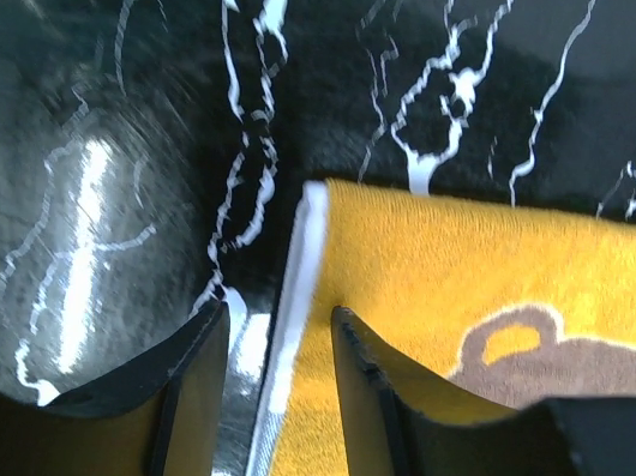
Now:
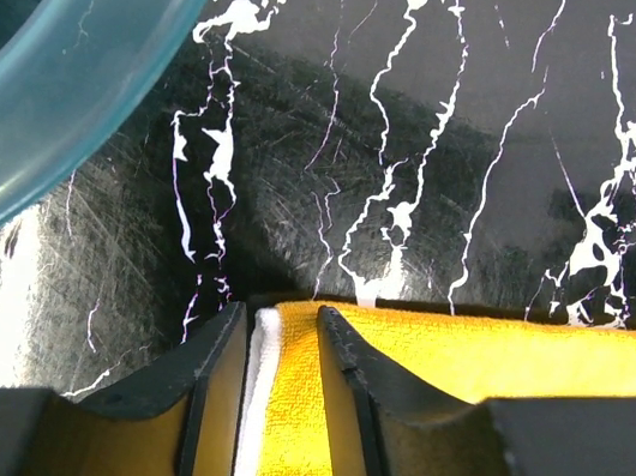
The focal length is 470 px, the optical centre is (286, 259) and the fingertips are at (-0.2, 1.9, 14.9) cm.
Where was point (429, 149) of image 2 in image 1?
[502, 9]
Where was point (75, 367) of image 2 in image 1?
[121, 220]
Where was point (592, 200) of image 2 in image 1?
out of view
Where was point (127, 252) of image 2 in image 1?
[175, 103]
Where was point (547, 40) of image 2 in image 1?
out of view
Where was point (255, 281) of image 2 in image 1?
[302, 146]
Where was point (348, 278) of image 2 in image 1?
[401, 153]
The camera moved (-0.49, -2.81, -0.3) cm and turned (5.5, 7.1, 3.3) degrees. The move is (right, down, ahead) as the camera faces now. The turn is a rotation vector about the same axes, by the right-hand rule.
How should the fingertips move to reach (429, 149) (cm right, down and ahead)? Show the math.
In image 1: (502, 9)
Lens distortion: small
Corrected for the turn = (502, 9) rotated by (-5.5, -7.1, -3.3) degrees = (415, 64)
Parallax in y = 64 - 149 = -85 px
Pixels from centre = 64 - 259 = -195 px
Depth = (focal length * move down - pixels from centre * move ahead) / parallax = (470 * (-2.81) - (-195) * (-0.3)) / (-85) = (-1320.7 - 58.5) / (-85) = -1379.2 / (-85) = 16.2 cm
Right of the camera = (x - centre x) * depth / focal length = (429 - 286) * 16.2 / 470 = 4.9 cm
Down from the camera = (y - centre y) * depth / focal length = (149 - 259) * 16.2 / 470 = -3.8 cm
From the fingertips = (right, down, depth) - fingertips = (4.9, -3.8, 16.2) - (-0.2, 1.9, 14.9) = (5.1, -5.7, 1.3) cm
If I closed now, would that point be between the fingertips? no
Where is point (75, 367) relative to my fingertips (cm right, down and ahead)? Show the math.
In image 1: (121, 220)
Lens distortion: small
Corrected for the turn = (121, 220) rotated by (-5.5, -7.1, -3.3) degrees = (52, 276)
Parallax in y = 276 - 367 = -91 px
Pixels from centre = 276 - 259 = 17 px
Depth = (focal length * move down - pixels from centre * move ahead) / parallax = (470 * (-2.81) - 17 * (-0.3)) / (-91) = (-1320.7 - (-5.1)) / (-91) = -1315.6 / (-91) = 14.5 cm
Right of the camera = (x - centre x) * depth / focal length = (75 - 286) * 14.5 / 470 = -6.5 cm
Down from the camera = (y - centre y) * depth / focal length = (367 - 259) * 14.5 / 470 = 3.3 cm
From the fingertips = (right, down, depth) - fingertips = (-6.5, 3.3, 14.5) - (-0.2, 1.9, 14.9) = (-6.3, 1.4, -0.4) cm
If I closed now, would that point be between the fingertips? no
